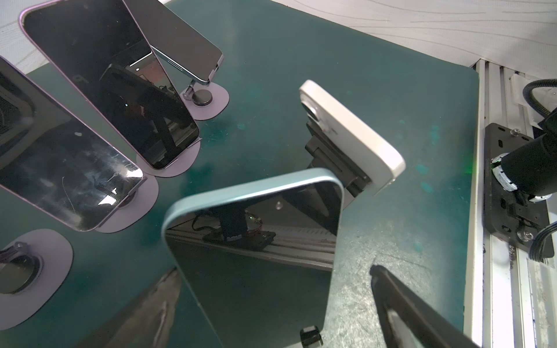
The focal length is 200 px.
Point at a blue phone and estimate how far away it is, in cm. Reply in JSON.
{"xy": [250, 237], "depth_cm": 8.0}
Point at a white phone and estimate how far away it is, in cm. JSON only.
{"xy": [378, 158], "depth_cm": 9.3}
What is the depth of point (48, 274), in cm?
20.3
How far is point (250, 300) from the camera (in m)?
0.103
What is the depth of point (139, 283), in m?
0.205
